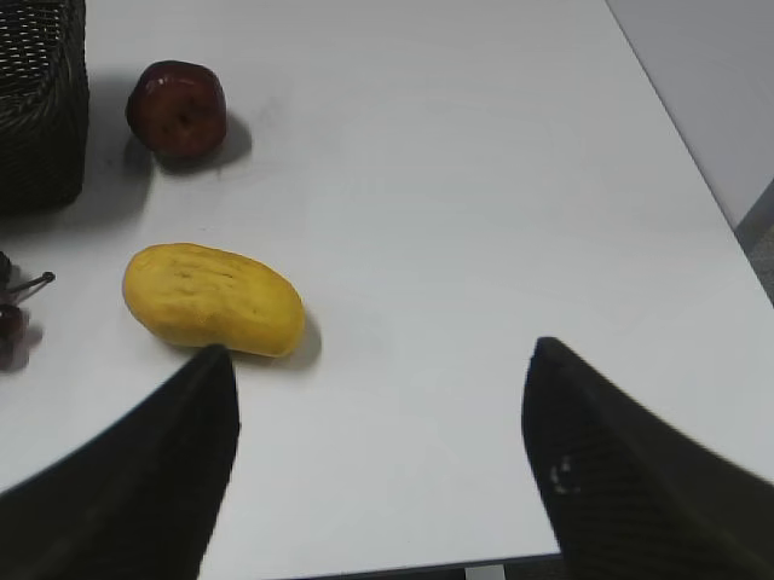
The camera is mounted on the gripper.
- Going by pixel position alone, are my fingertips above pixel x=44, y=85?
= no
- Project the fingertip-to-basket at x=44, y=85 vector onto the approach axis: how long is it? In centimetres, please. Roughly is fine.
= 30
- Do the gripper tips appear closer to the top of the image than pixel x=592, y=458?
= yes
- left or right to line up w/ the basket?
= left
